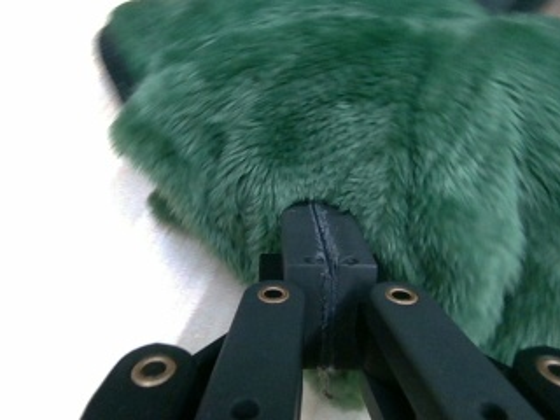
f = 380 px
> Tell which is farther away: the surface at column 56, row 350 or the surface at column 284, row 280.
the surface at column 56, row 350
> Depth to the surface at column 263, row 28, please. (Unit: centimeters)
10.7 centimeters
> Does the gap between the lens and the surface at column 314, row 254 exceed 10 centimeters? True or false?
false
> Report the depth value at the surface at column 508, row 307. (Unit: centimeters)
8.9 centimeters
